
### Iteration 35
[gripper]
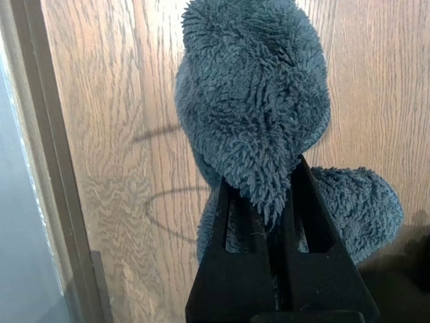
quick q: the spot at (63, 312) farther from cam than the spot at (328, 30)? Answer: Yes

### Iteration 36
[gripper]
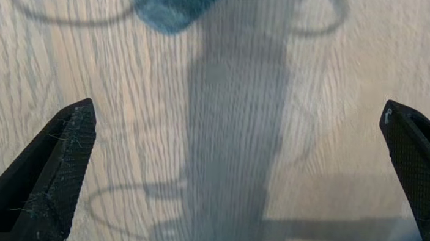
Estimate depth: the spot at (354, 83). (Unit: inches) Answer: 15.3
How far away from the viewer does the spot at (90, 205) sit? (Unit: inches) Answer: 18.7
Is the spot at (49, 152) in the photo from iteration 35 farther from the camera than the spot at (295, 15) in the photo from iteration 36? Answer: Yes
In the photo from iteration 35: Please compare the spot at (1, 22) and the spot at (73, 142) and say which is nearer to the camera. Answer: spot at (1, 22)
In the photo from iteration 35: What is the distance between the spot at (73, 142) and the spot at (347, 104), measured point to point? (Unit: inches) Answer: 15.7
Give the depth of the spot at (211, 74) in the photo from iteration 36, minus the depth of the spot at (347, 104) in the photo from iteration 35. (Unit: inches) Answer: -3.3
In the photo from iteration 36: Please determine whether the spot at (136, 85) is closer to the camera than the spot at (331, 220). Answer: Yes
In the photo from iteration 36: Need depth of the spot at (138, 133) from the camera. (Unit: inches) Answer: 16.3
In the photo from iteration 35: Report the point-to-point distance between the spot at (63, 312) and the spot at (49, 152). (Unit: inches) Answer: 10.2
